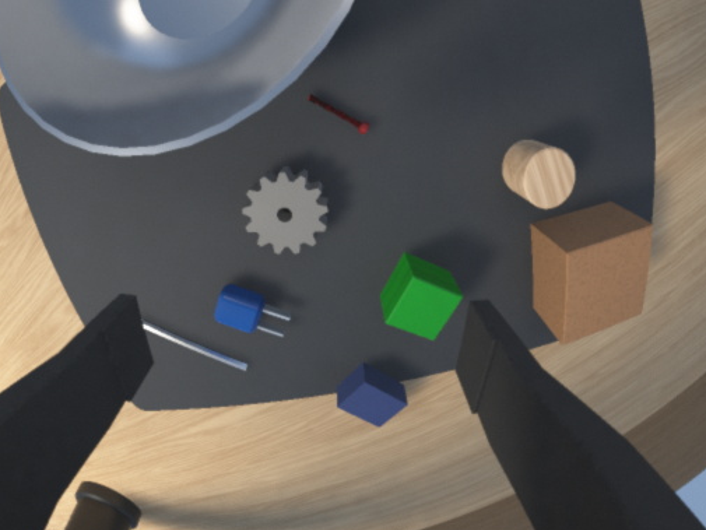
Query: Please verify whether the lens is less than 20 cm from the point at x=125, y=150.
Result: Yep.
Query: the gear seen at x=281, y=221 further than 9 cm from cam
Result: Yep.
Query: the depth at the bowl seen at x=167, y=16? Answer in cm. Use a full sentence.
Result: Seen from the camera, the bowl seen at x=167, y=16 lies at a depth of 14.6 cm.
Query: Estimate how far from the lens the plug seen at x=246, y=311 is. Answer in cm. Use a full sentence.
Result: From where the picture was taken, the plug seen at x=246, y=311 is about 20.6 cm away.
Query: How far is the bolt seen at x=340, y=113 from where the picture was taken? Answer in cm. Use a full sentence.
Result: The range from the camera to the bolt seen at x=340, y=113 is 17.4 cm.
Query: Is the point at x=441, y=207 in front of the cylinder seen at x=538, y=172, as seen from the camera?
Result: Nope.
